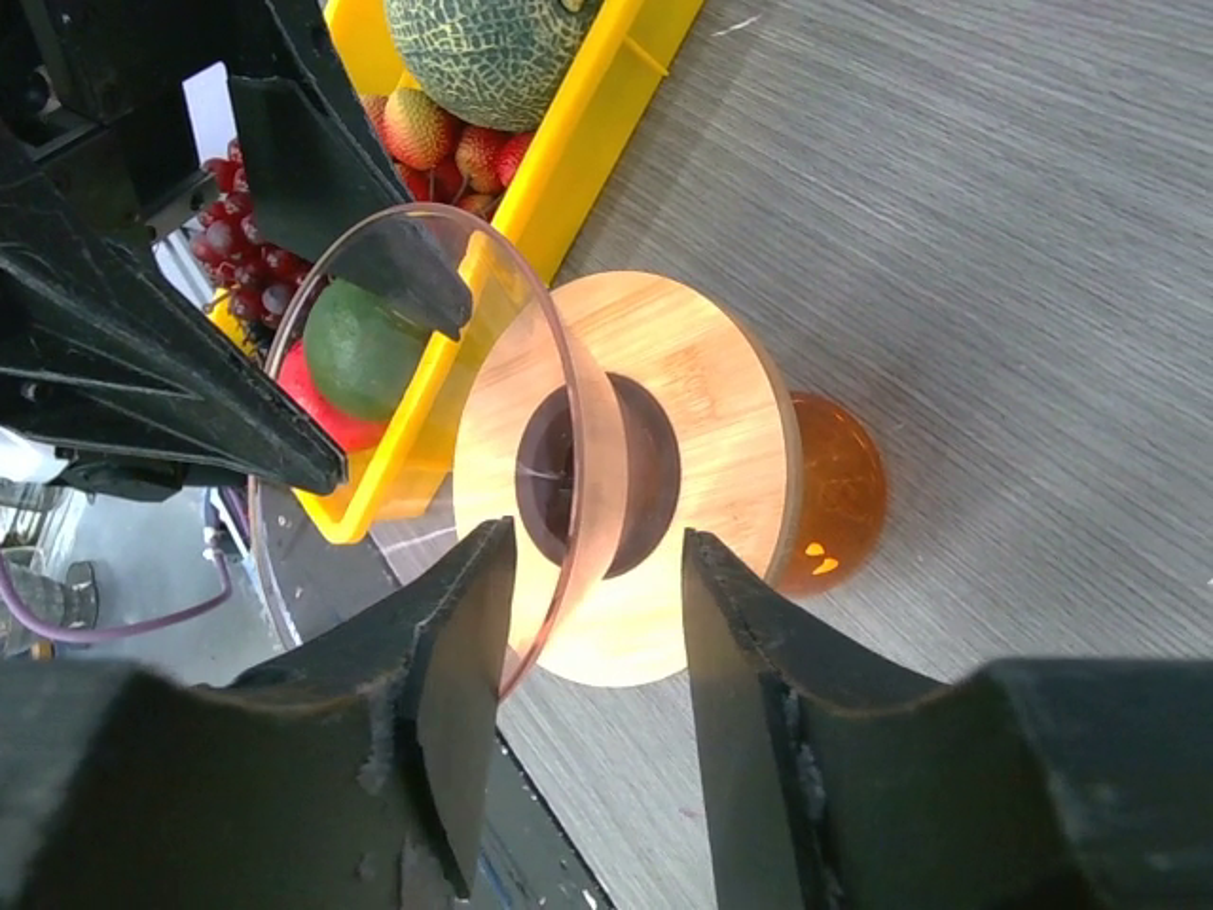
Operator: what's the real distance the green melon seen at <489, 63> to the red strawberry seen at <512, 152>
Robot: about 5.6 cm
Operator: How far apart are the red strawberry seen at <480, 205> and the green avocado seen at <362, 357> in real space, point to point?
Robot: about 24.4 cm
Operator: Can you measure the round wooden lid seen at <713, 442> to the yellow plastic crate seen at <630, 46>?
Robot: about 24.2 cm
